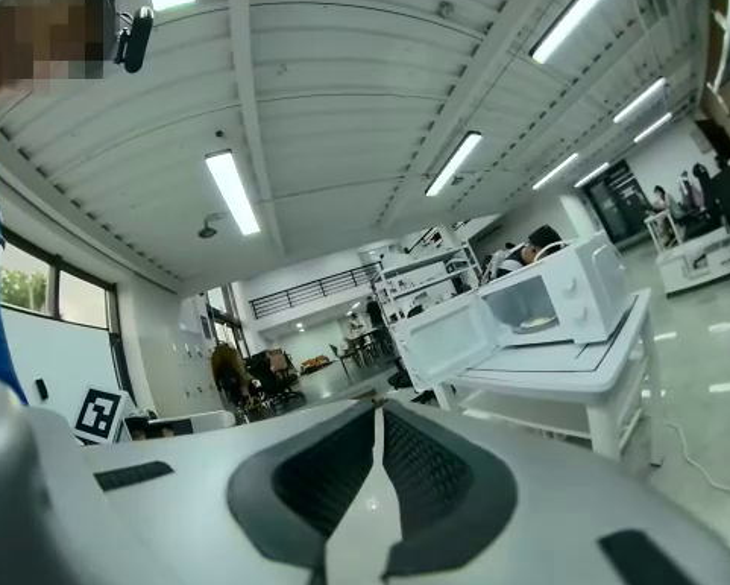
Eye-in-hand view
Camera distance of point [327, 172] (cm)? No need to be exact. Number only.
247

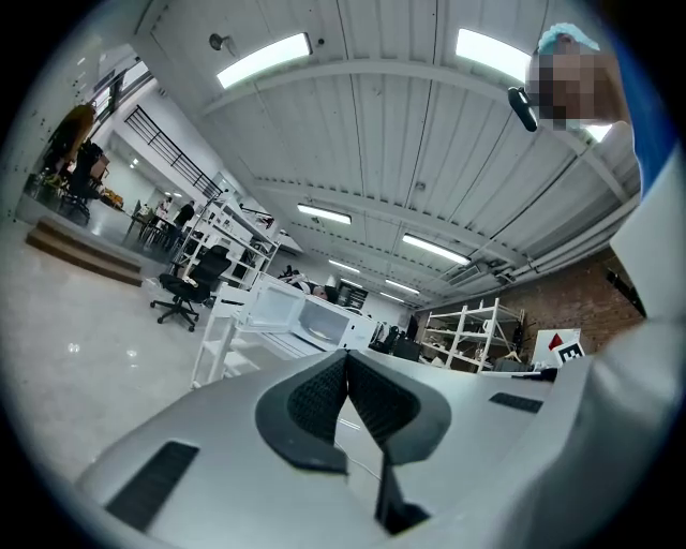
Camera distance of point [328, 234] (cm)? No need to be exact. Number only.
461

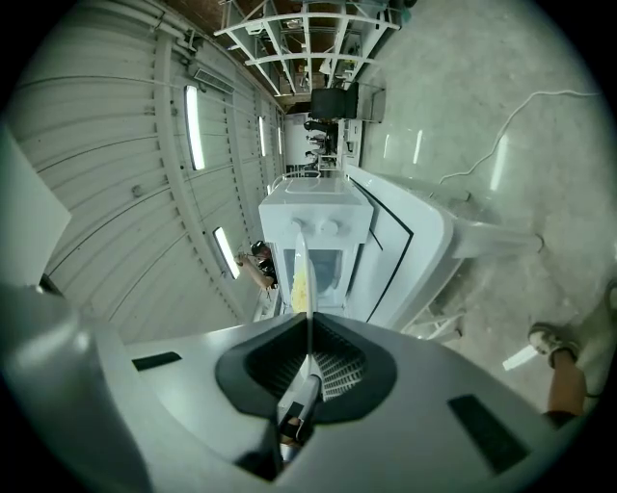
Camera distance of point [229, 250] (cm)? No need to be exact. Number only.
255

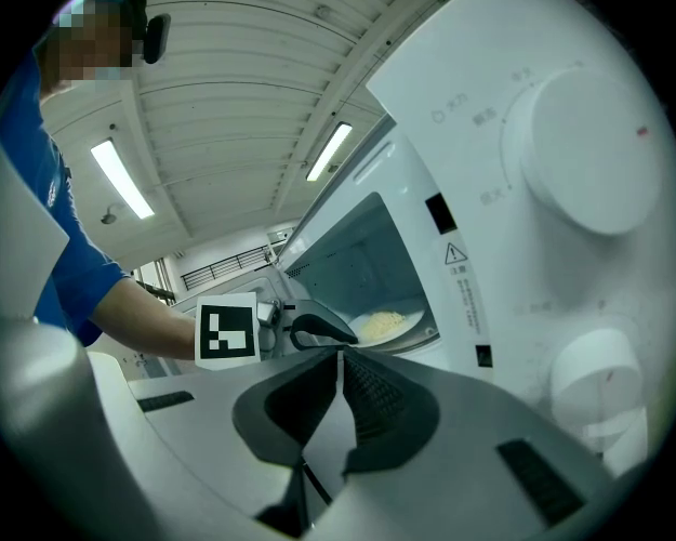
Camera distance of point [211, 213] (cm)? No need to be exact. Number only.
250

